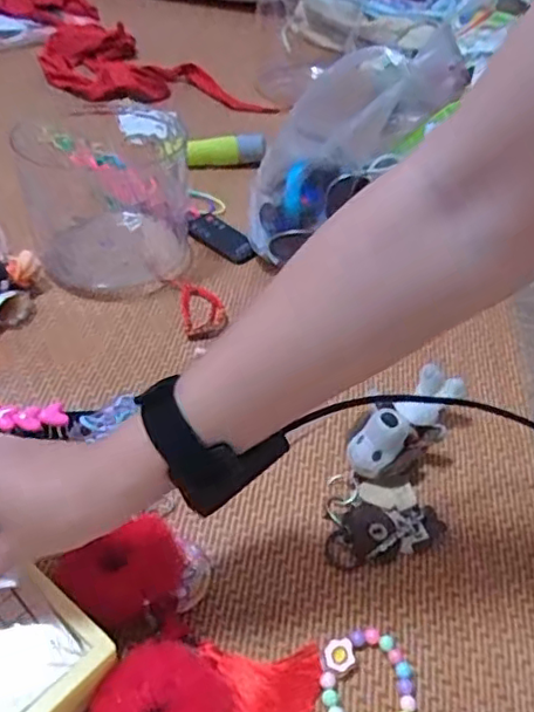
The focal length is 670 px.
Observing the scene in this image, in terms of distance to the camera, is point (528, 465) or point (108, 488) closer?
point (108, 488)

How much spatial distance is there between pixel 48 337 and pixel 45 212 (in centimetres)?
14.7

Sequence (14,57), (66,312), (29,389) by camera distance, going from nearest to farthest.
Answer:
1. (29,389)
2. (66,312)
3. (14,57)

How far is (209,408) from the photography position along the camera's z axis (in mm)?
329

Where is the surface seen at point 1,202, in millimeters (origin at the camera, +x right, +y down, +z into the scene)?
(-295, -171, 744)

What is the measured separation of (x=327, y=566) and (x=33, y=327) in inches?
13.70

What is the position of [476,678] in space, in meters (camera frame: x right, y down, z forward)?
(0.132, 0.204, 0.422)

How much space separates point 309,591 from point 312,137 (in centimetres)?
44.3

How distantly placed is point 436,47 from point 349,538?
62.3 centimetres

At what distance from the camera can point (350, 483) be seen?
0.510 meters

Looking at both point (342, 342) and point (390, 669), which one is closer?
point (342, 342)

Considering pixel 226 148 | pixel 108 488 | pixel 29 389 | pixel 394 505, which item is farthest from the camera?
pixel 226 148

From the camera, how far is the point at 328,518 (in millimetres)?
488

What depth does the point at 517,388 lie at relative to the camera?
598 millimetres

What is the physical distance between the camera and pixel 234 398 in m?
0.325

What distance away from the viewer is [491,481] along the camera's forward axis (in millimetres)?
527

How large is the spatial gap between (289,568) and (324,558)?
2.6 centimetres

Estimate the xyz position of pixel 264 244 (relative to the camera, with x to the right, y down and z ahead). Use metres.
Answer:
(-0.003, -0.116, 0.693)

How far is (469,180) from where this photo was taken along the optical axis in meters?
0.281

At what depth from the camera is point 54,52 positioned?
1.037m

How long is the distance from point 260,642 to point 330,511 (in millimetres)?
109

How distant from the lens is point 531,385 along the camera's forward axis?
0.599 metres

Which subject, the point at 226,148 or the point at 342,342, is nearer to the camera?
the point at 342,342
